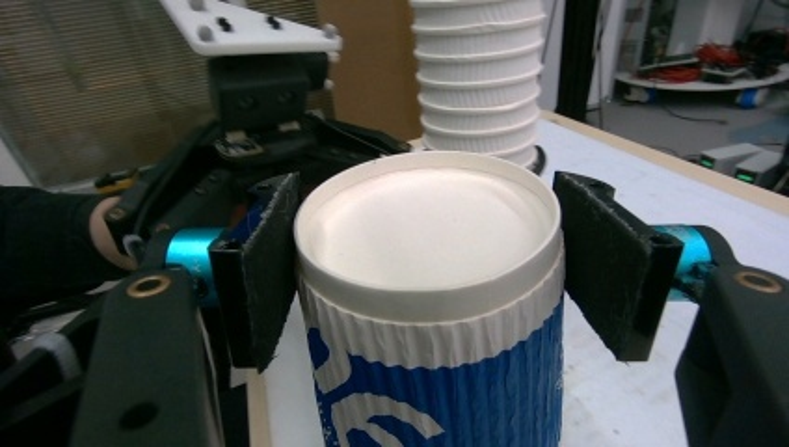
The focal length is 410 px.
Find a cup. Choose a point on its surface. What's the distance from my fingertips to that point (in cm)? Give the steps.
Where the fingertips would meet: pixel (426, 246), depth ~ 11.2 cm
Cup: pixel (430, 248), depth ~ 8.8 cm
Forward = object depth - fingertip depth = 8.8 - 11.2 = -2.4 cm
Right of the fingertips ~ -0.1 cm
Down from the fingertips ~ -0.1 cm
Straight-line distance = sqrt(forward**2 + right**2 + down**2) = sqrt((-2.4)**2 + (-0.1)**2 + (-0.1)**2) = 2.4 cm
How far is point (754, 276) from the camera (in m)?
0.07
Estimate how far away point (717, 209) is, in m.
0.42
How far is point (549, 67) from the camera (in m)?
1.40
